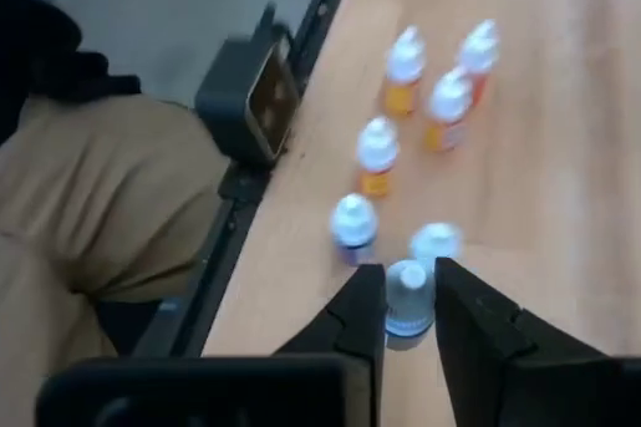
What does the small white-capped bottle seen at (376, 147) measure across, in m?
It measures about 0.018 metres.
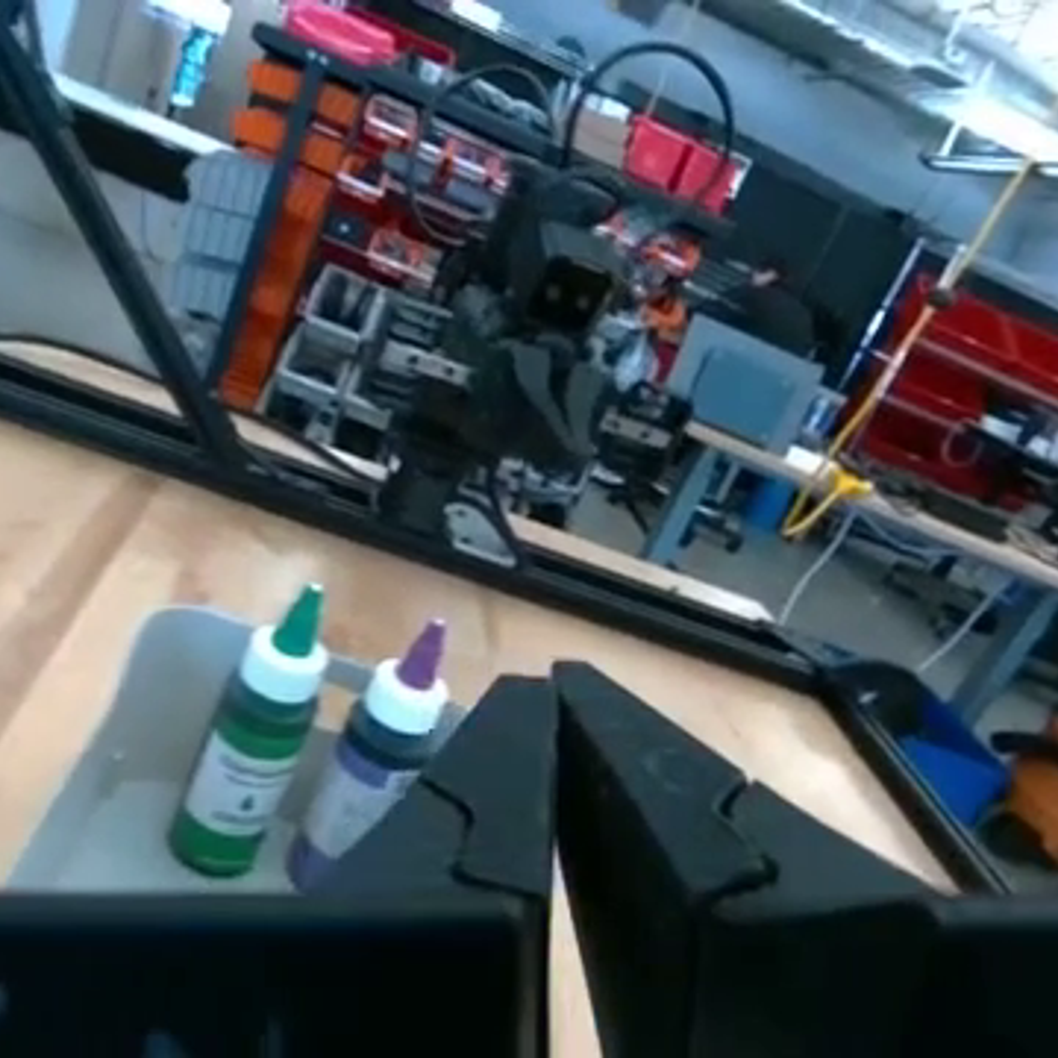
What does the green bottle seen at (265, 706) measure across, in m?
It measures about 0.031 metres.
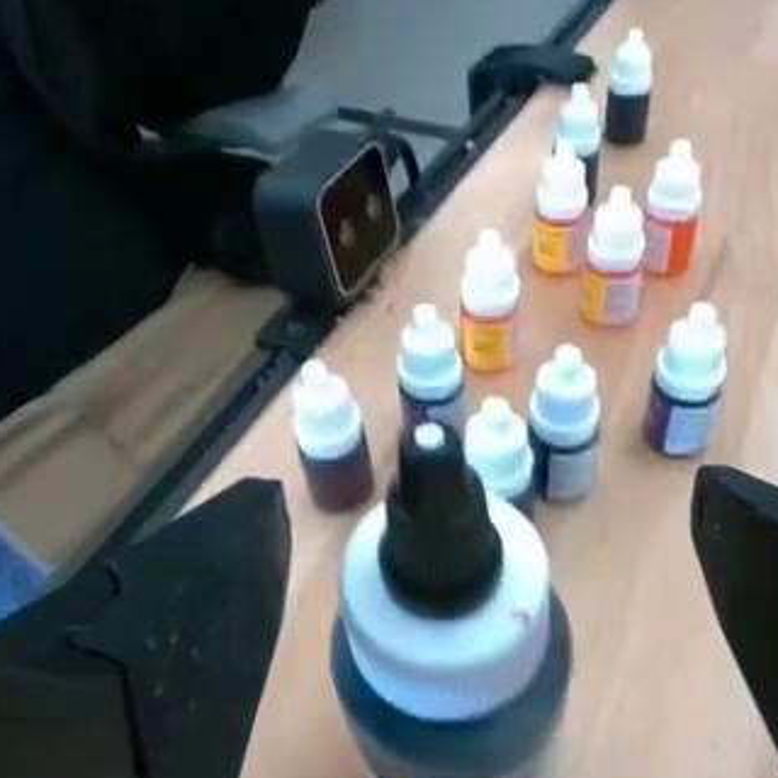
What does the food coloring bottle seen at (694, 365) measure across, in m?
It measures about 0.017 metres.
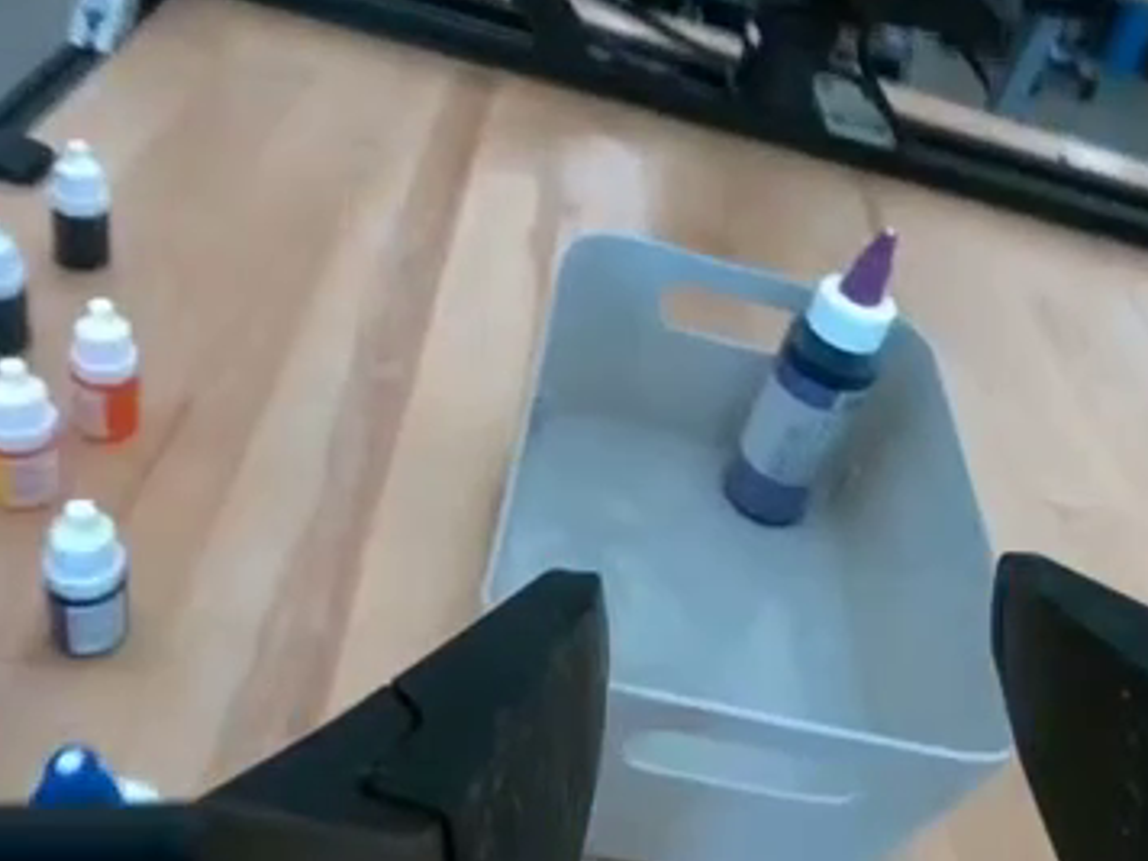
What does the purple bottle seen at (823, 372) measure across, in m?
It measures about 0.032 metres.
